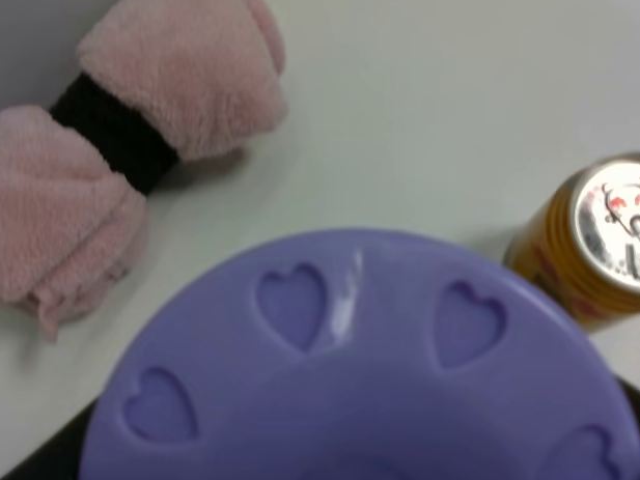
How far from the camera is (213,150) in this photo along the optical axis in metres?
0.305

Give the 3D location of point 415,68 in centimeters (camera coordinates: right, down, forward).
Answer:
(5.5, -9.9, 36.5)

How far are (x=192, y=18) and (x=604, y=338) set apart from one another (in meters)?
0.248

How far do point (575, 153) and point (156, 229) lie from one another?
0.753 ft

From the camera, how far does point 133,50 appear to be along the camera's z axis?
0.928ft

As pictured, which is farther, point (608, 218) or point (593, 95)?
point (593, 95)

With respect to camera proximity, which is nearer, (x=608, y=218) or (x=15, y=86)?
(x=608, y=218)

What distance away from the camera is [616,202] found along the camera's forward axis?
0.255m

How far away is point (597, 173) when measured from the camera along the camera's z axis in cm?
26.0

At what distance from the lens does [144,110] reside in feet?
0.939

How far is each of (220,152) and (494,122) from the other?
0.154 m

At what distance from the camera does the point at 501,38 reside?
37.0 cm

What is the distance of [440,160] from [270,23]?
0.378 ft

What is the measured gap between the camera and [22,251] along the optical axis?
0.858ft

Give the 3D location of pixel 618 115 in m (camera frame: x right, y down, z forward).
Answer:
(0.166, -0.069, 0.350)

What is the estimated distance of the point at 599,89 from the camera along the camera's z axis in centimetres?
35.6

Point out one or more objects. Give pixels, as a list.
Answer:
- lilac lid (356,385)

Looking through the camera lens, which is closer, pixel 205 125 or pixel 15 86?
pixel 205 125
